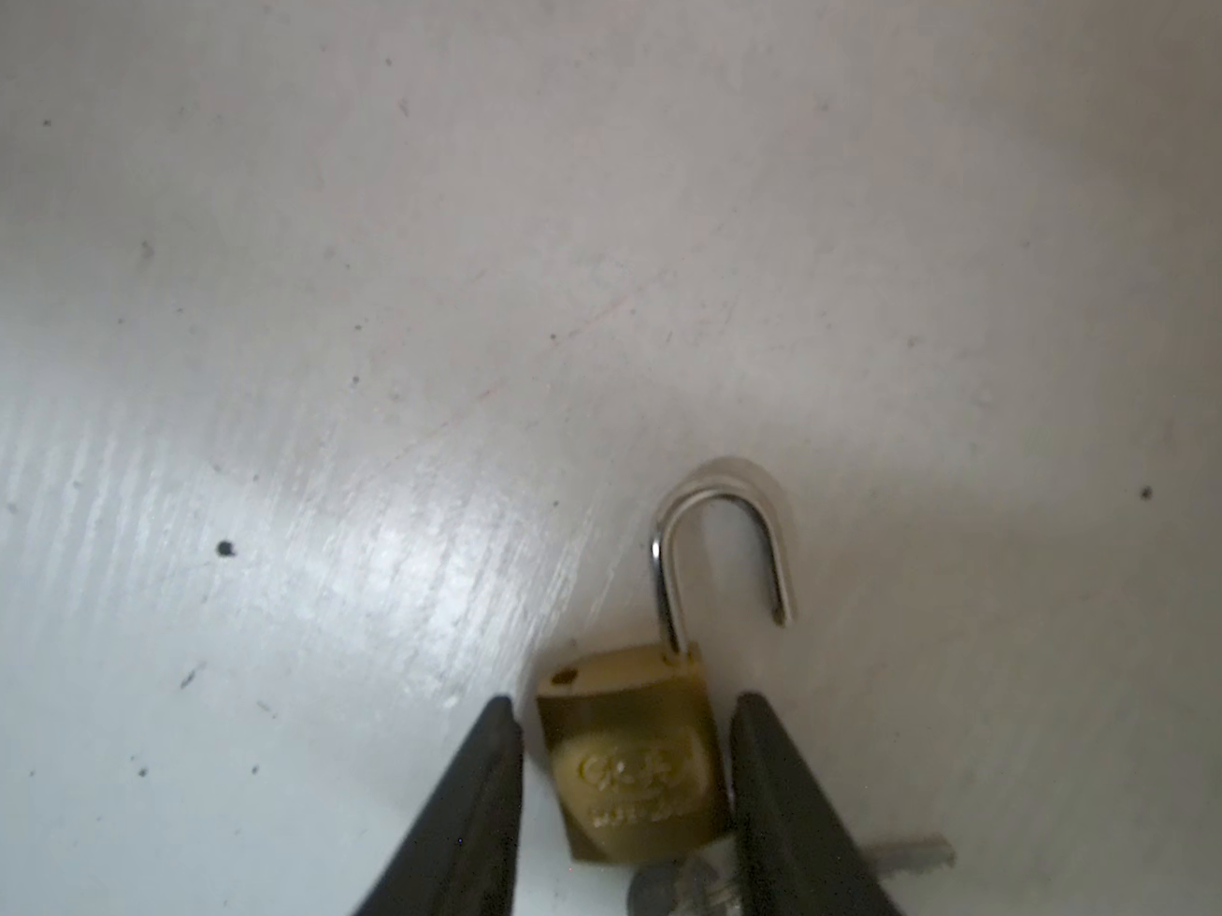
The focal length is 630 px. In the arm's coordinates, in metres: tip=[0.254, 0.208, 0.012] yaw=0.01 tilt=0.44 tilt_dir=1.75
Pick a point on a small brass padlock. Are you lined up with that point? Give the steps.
Small brass padlock: at (629, 768)
Going straight down, the gripper lands at: (620, 730)
Gap right in the image: about 0.002 m
Gap up in the image: about 0.000 m
Image right, in the arm's axes = (cos(yaw), sin(yaw)) = (cos(0.01), sin(0.01)) = (1.000, 0.010)
Image up, in the arm's axes = (-sin(yaw), cos(yaw)) = (-0.010, 1.000)
Move = gap right * image right + gap up * image up = 0.002 * (1.000, 0.010) + 0.000 * (-0.010, 1.000) = (0.002, 0.000) m
Target = tip + move = (0.254, 0.208) + (0.002, 0.000) = (0.256, 0.208) m
Length of the move = sqrt(0.002^2 + 0.000^2) = 0.002 m
Lined up (within 0.02 m)? 0.002 < 0.02, so yes
